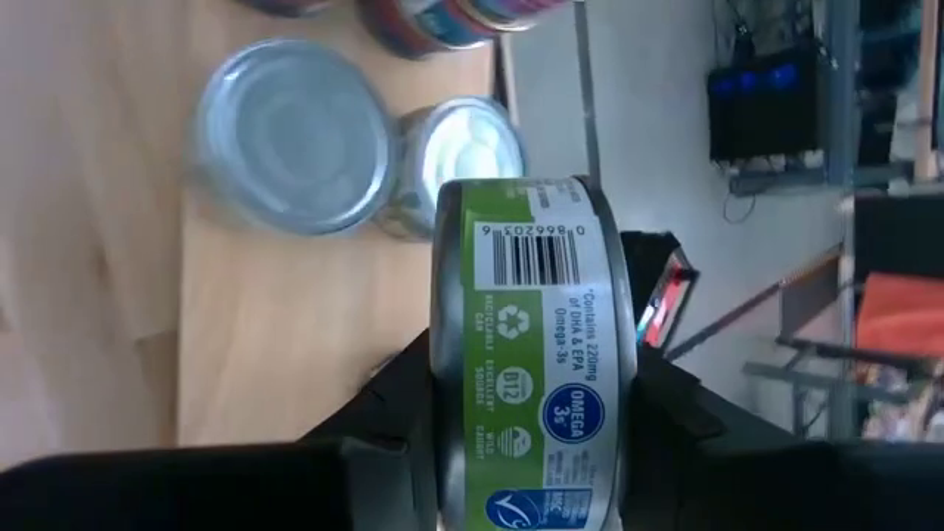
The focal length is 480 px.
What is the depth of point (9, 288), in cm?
22.9
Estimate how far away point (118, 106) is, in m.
0.253
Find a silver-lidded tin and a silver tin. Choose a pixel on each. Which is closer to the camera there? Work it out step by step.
Silver-lidded tin: pixel (533, 339), depth: about 7.7 cm
Silver tin: pixel (297, 139), depth: about 20.8 cm
Depths: 7.7 < 20.8
Closer: silver-lidded tin
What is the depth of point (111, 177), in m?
0.252
